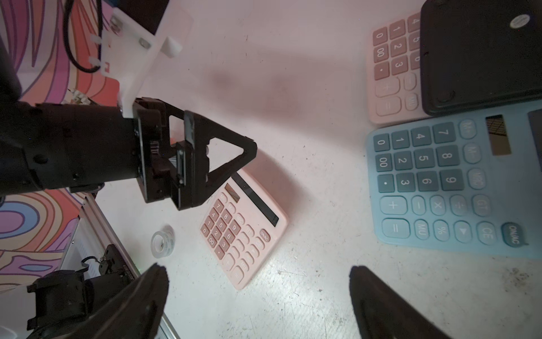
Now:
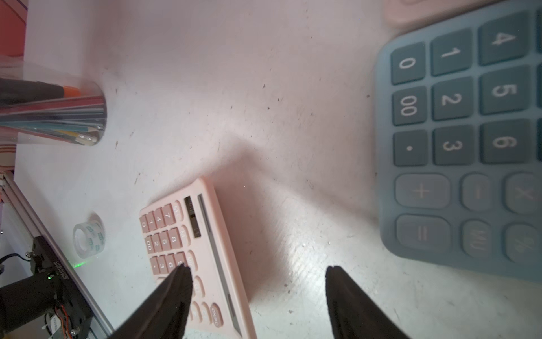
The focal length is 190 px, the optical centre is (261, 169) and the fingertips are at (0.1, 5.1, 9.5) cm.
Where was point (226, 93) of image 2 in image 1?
[279, 149]
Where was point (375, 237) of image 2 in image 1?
[372, 234]
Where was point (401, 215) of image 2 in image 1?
[384, 219]
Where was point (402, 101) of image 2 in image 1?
[380, 159]
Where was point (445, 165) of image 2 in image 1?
[403, 191]
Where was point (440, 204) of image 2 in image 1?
[403, 212]
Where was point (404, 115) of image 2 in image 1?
[381, 166]
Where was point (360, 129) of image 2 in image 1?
[361, 173]
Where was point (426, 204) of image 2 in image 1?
[396, 212]
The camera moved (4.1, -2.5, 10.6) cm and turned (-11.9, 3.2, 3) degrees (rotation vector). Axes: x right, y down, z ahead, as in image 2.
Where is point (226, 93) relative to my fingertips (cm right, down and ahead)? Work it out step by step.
Same point in image 1: (279, 149)
Lens distortion: small
Without the rotation = (279, 149) rotated by (11.9, -3.2, -3) degrees = (267, 107)
Disparity in x = 267 - 226 = 41 px
Pixels from centre = 267 - 261 = 6 px
Depth = (focal length * move right - pixels from centre * move ahead) / disparity = (190 * 4.1 - 6 * 10.6) / 41 = (779 - 63.6) / 41 = 715.4 / 41 = 17.4 cm
Right of the camera ~ -3.3 cm
Down from the camera ~ -6.5 cm
Offset = (right, down, depth) - fingertips = (-3.3, -6.5, 17.4) - (0.1, 5.1, 9.5) = (-3.4, -11.6, 7.9) cm
Is that point where the fingertips would close? no
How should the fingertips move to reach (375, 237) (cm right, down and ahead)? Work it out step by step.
Same point in image 1: (372, 234)
Lens distortion: small
Without the rotation = (372, 234) rotated by (11.9, -3.2, -3) degrees = (356, 186)
Disparity in y = 186 - 237 = -51 px
Pixels from centre = 186 - 169 = 17 px
Depth = (focal length * move down - pixels from centre * move ahead) / disparity = (190 * (-2.5) - 17 * 10.6) / (-51) = (-475 - 180.2) / (-51) = -655.2 / (-51) = 12.8 cm
Right of the camera ~ 7.7 cm
Down from the camera ~ 4.3 cm
Offset = (right, down, depth) - fingertips = (7.7, 4.3, 12.8) - (0.1, 5.1, 9.5) = (7.6, -0.8, 3.3) cm
Is that point where the fingertips would close? no
